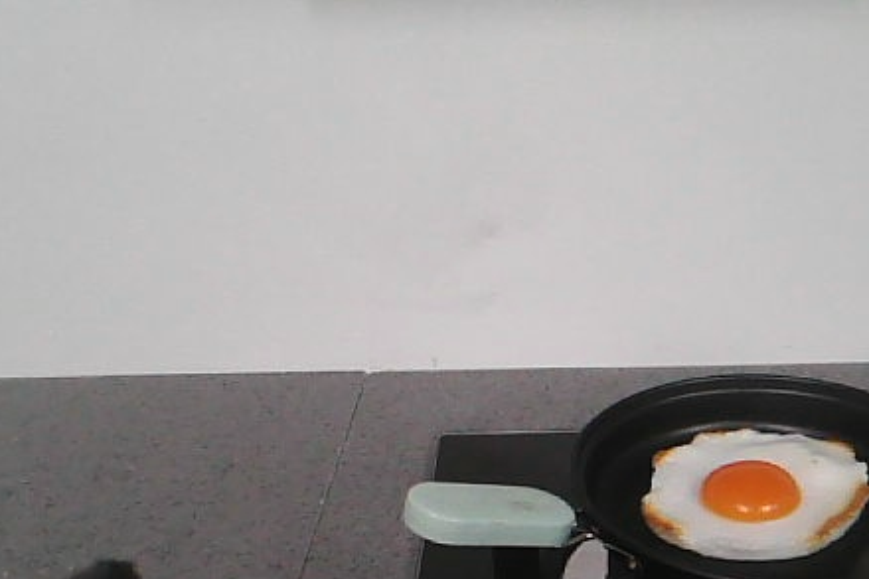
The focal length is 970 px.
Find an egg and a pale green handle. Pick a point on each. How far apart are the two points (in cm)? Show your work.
Egg: at (735, 493), depth ≈ 40.8 cm
Pale green handle: at (447, 512), depth ≈ 27.2 cm
Offset in the image plane ≈ 11.1 cm
Depth offset = 40.8 - 27.2 = 13.6 cm
Straight-line distance = sqrt(offset in the image plane^2 + depth offset^2) = sqrt(11.1^2 + 13.6^2) = 17.6 cm
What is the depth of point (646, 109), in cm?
60.8
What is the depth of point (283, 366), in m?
0.701
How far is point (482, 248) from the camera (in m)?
0.655
